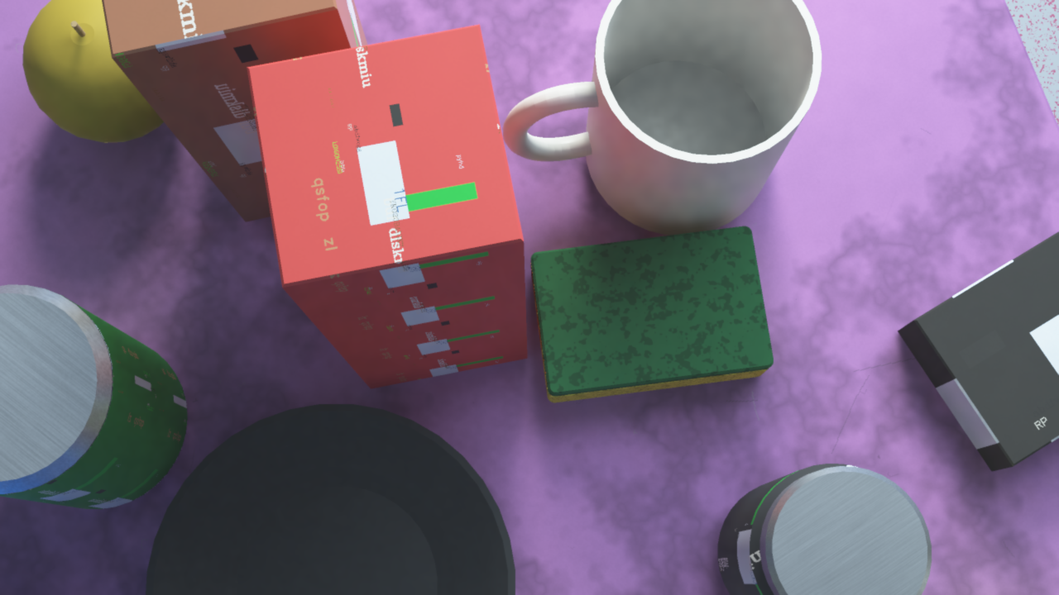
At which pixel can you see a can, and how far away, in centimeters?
[81, 406], 45.1 centimeters

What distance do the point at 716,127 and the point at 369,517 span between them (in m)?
0.228

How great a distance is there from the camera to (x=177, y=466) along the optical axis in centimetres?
55.7

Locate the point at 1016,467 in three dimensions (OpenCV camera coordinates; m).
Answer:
(0.207, 0.072, 0.555)

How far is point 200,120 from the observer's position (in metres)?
0.456

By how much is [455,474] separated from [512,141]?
0.453 feet

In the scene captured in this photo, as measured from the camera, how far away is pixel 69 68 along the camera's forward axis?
53.0cm

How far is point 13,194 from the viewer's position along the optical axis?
58.2 cm

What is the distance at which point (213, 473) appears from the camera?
1.760ft

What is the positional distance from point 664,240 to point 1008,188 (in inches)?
6.37

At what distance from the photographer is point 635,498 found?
55.3 centimetres

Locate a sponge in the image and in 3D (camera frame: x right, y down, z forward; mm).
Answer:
(650, 314), at (50, 7, 542)

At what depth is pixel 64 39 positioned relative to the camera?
531 millimetres

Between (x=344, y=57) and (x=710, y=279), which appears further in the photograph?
(x=710, y=279)

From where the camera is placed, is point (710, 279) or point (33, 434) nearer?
point (33, 434)

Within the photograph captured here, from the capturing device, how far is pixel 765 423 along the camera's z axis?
1.835ft

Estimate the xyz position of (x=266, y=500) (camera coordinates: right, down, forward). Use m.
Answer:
(-0.110, 0.085, 0.547)

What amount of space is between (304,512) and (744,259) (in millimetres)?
213
